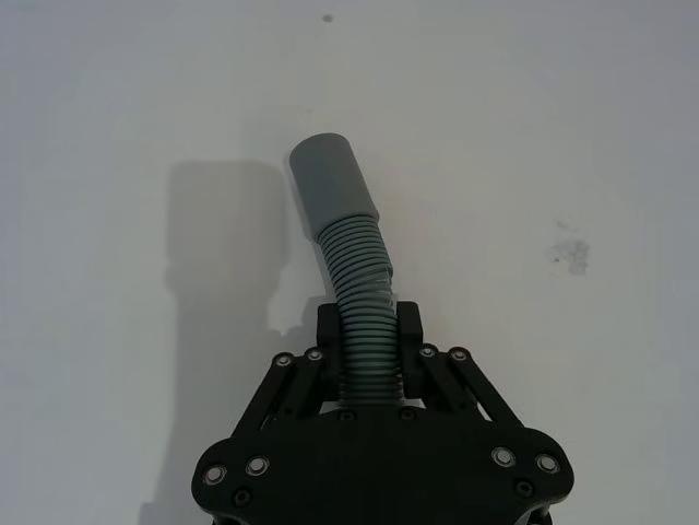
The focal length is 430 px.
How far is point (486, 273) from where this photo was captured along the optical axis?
200 mm

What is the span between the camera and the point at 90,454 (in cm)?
16.0

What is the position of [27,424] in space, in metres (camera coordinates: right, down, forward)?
(-0.122, 0.062, 0.161)

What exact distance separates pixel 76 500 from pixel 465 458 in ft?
0.466

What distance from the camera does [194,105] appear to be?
0.682ft

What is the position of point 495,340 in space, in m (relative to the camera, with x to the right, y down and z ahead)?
(0.064, 0.035, 0.191)

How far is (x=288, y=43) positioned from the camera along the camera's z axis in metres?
0.224

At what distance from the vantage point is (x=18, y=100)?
0.652ft

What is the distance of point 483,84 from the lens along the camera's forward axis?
0.231 metres

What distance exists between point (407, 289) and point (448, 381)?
6.0cm

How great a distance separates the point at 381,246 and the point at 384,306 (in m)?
0.025

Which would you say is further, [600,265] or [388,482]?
[600,265]

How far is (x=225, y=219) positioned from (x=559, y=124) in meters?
0.180

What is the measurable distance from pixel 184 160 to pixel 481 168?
0.144m

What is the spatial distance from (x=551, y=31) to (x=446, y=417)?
9.27 inches

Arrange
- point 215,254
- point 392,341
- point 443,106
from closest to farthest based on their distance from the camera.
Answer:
point 392,341
point 215,254
point 443,106

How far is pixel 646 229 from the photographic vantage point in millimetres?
215

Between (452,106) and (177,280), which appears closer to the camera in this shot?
(177,280)

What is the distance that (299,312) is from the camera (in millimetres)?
186

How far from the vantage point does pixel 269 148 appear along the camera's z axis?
8.12 inches

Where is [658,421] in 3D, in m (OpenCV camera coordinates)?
(0.134, 0.070, 0.185)

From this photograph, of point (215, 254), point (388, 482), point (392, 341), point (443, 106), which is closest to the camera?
point (388, 482)

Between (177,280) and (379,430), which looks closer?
(379,430)
